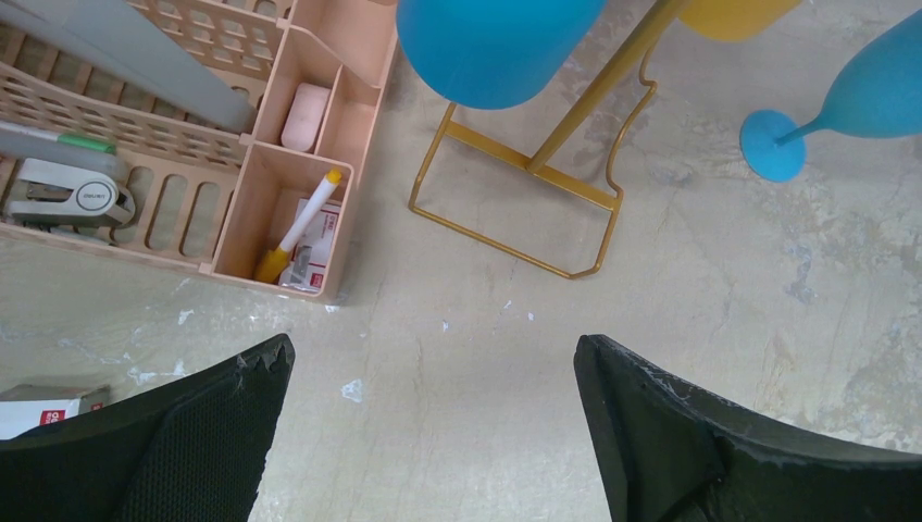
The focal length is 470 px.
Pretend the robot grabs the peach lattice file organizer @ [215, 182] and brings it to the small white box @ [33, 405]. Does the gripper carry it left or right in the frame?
left

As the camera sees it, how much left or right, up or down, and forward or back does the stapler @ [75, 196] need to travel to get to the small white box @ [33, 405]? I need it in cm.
left 0.7, then down 13.0, then back 2.2

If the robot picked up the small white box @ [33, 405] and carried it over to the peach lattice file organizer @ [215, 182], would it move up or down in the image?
up

